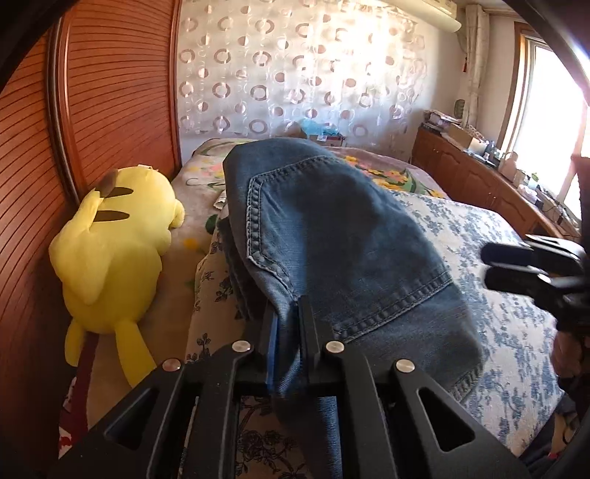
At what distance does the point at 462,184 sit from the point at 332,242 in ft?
6.057

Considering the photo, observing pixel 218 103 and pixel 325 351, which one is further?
pixel 218 103

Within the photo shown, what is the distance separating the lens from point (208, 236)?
0.528 metres

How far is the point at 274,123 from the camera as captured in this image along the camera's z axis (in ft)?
5.632

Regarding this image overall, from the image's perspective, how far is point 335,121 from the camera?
174.1cm

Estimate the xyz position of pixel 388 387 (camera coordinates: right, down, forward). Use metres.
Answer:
(0.033, 0.046, 0.060)

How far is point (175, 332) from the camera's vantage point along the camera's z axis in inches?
13.58

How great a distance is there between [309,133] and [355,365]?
1.879 meters

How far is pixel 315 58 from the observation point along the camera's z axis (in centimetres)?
133.3

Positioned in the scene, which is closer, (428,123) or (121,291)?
(121,291)

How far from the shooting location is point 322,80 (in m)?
1.485

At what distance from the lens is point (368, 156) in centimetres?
125.3

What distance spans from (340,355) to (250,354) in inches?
1.23

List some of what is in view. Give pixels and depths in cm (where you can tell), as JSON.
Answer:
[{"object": "blue-and-white floral bedspread", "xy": [469, 265], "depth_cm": 25.2}, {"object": "bed", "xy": [514, 325]}, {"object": "wardrobe", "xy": [110, 92]}, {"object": "blue jeans", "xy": [332, 236], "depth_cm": 12.5}, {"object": "yellow plush toy", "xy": [117, 251], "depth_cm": 32.0}]

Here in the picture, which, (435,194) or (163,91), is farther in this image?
(435,194)

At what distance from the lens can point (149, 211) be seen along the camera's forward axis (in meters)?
0.409

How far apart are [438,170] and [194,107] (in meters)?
2.147

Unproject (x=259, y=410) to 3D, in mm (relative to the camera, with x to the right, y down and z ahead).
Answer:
(-19, 106, 121)
